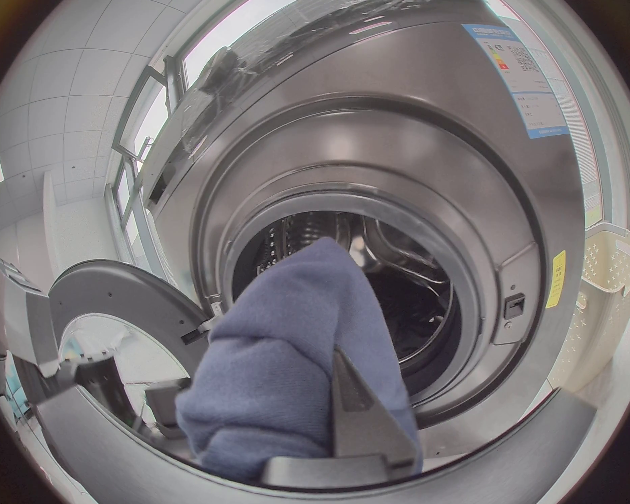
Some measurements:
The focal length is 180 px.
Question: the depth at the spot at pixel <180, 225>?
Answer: Around 236 mm

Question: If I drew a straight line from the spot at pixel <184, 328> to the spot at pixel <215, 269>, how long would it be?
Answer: Around 107 mm

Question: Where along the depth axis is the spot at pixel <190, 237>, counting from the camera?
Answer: Around 233 mm

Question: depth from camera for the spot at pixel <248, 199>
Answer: Around 176 mm

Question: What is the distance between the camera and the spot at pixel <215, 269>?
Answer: Around 235 mm

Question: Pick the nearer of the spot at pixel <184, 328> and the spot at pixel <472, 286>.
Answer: The spot at pixel <472, 286>

